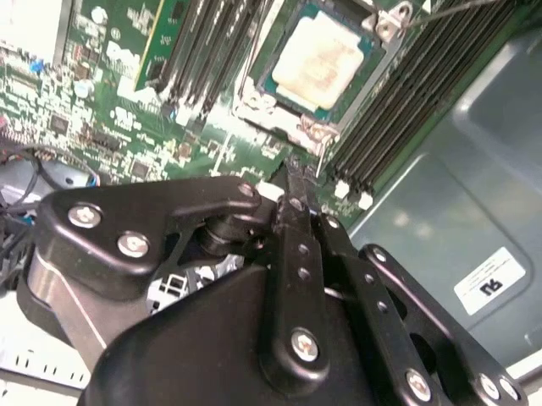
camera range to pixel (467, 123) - 20 cm
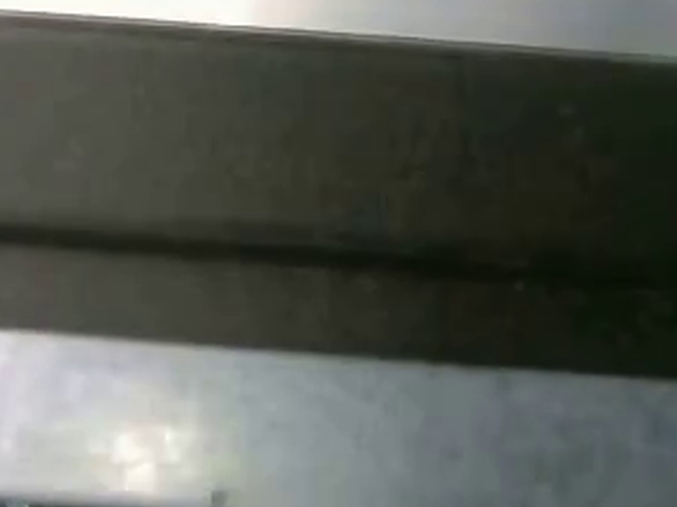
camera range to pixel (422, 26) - 21 cm
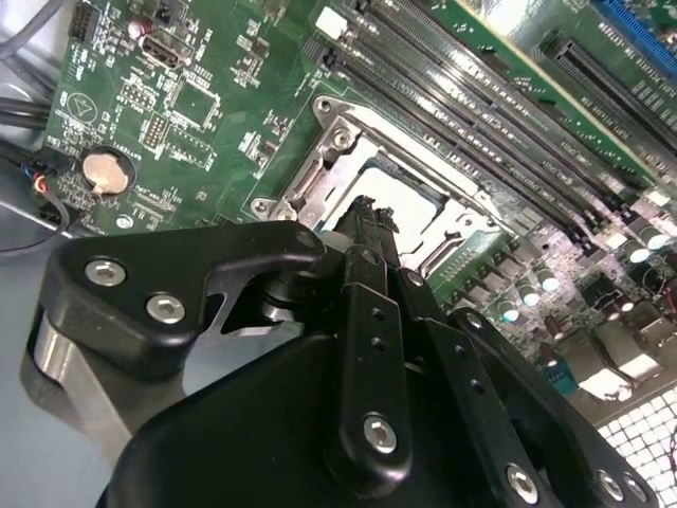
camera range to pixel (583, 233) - 19 cm
